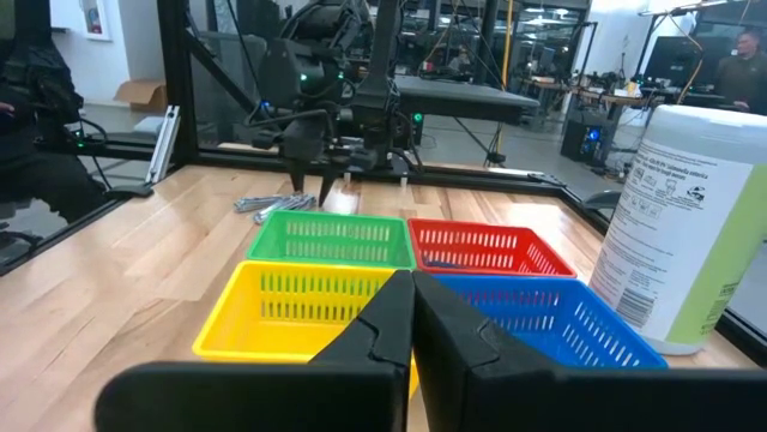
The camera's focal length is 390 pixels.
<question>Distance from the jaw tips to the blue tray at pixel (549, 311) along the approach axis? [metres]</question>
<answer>about 0.210 metres</answer>
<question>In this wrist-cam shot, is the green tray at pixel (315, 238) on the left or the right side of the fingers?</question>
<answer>left</answer>
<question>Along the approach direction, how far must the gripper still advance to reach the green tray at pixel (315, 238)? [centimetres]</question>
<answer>about 31.2 centimetres</answer>
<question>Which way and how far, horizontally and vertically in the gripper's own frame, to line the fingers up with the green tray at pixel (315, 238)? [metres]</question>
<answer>0.085 metres left / 0.121 metres down</answer>
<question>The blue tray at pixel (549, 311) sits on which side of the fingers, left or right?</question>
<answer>right</answer>
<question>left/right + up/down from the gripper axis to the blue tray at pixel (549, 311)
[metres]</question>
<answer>0.145 metres right / 0.150 metres down</answer>
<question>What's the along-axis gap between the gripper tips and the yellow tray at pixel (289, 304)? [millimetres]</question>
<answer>about 198 millimetres</answer>
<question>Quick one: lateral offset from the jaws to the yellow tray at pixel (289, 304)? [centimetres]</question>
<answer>9.1 centimetres left</answer>
